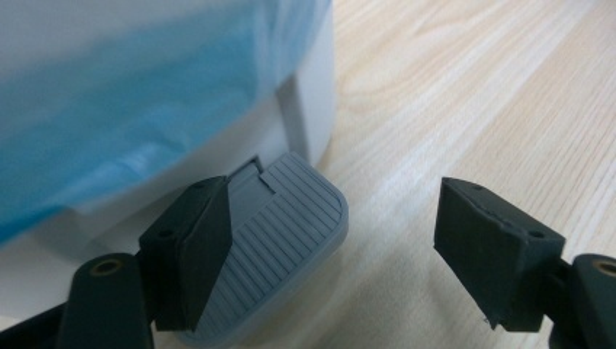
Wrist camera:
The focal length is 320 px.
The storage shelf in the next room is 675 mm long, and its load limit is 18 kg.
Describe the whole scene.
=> A white container with blue plastic hanging over its side stands on a light wood-grain surface. A grey ribbed pedal sticks out from its base, and the two black gripper fingers reach in from the left and right.
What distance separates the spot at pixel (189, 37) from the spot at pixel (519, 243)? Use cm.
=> Approx. 7.3 cm
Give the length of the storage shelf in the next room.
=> The storage shelf is 675 mm long.
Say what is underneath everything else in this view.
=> A light wood-grain surface.
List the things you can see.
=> There is a white container, blue plastic, a grey ribbed pedal, a wood-grain surface and two black gripper fingers.
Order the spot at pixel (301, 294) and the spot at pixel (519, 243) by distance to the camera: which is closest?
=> The spot at pixel (519, 243)
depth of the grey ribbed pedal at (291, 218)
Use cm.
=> Approx. 9.4 cm
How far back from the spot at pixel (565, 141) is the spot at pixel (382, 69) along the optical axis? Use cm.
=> Approx. 4.2 cm
